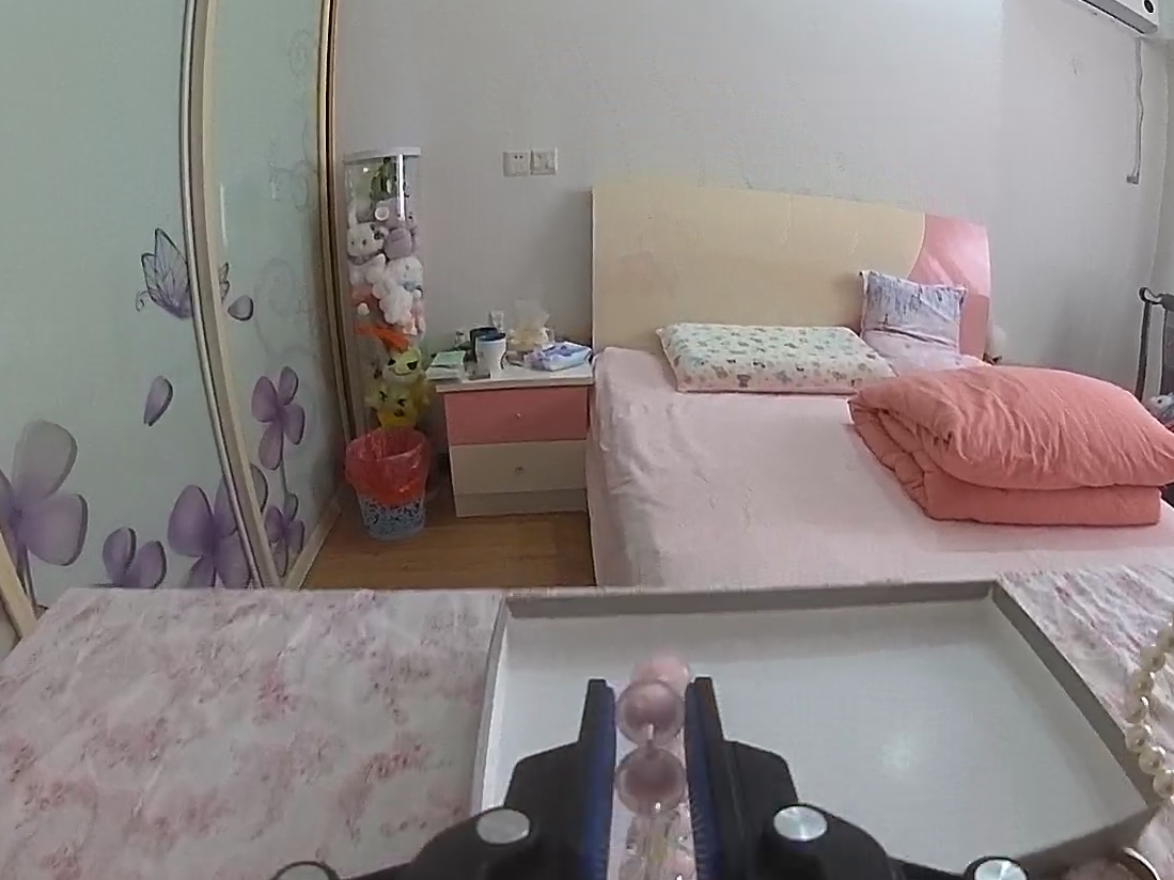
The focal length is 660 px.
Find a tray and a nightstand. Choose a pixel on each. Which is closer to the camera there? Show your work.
Tray: pixel (922, 712), depth ~ 34.1 cm
Nightstand: pixel (513, 428), depth ~ 192.5 cm
Compare the depths: 34.1 < 192.5
Closer to the camera: tray
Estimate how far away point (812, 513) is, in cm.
121.8
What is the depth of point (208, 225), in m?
1.070
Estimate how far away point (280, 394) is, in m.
1.580
